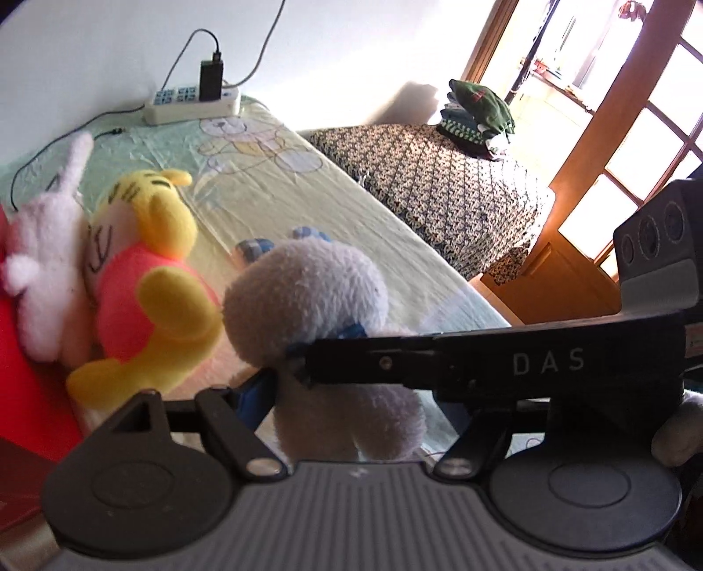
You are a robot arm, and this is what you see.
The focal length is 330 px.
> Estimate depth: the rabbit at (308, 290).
13.0 cm.
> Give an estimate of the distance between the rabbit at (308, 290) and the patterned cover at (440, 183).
It comes to 70.5 cm.
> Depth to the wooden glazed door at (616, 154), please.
I'd estimate 87.4 cm.
